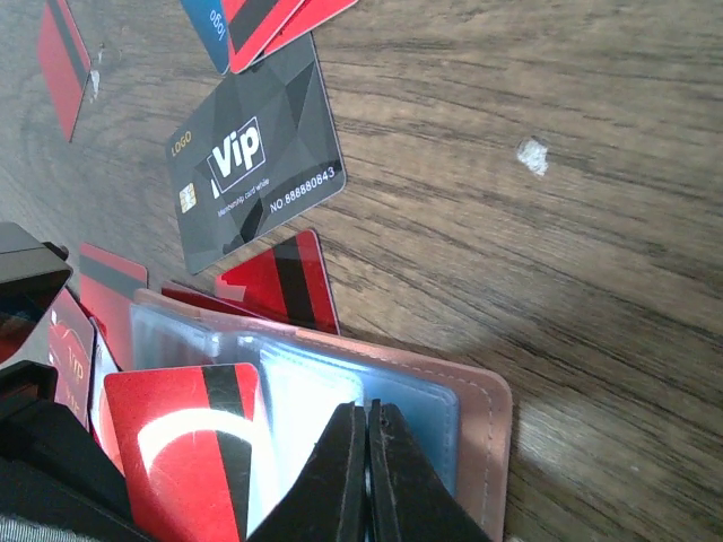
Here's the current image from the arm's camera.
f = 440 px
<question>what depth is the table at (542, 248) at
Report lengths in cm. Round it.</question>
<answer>8 centimeters</answer>
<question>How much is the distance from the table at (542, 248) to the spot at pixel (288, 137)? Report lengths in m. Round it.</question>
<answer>0.08 meters</answer>
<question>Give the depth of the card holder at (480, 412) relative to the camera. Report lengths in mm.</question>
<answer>89 millimeters</answer>
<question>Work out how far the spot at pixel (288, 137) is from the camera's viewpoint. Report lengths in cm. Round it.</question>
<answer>12 centimeters</answer>
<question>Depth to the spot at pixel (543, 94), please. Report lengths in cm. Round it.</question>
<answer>8 centimeters</answer>
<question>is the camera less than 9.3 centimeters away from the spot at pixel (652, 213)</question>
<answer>yes</answer>
